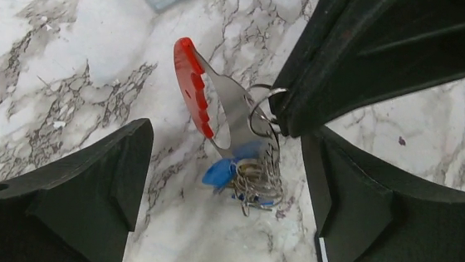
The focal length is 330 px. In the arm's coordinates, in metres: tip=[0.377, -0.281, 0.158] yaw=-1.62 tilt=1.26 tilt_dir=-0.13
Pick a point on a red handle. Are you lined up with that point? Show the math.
Red handle: at (189, 71)
Spot straight below the gripper: (193, 168)
Offset right in the picture ≈ -0.018 m
Offset up in the picture ≈ 0.034 m
Picture right, in the arm's axes = (cos(yaw), sin(yaw)) = (cos(-1.62), sin(-1.62)) = (-0.049, -0.999)
Picture up, in the arm's axes = (-sin(yaw), cos(yaw)) = (0.999, -0.049)
Move = offset right × picture right + offset up × picture up = -0.018 × (-0.049, -0.999) + 0.034 × (0.999, -0.049) = (0.035, 0.016) m
Target = tip + move = (0.377, -0.281) + (0.035, 0.016) = (0.412, -0.265) m
Length of the move = √(0.035² + 0.016²) = 0.038 m
Lined up (within 0.02 m)? 0.038 ≥ 0.02, so no
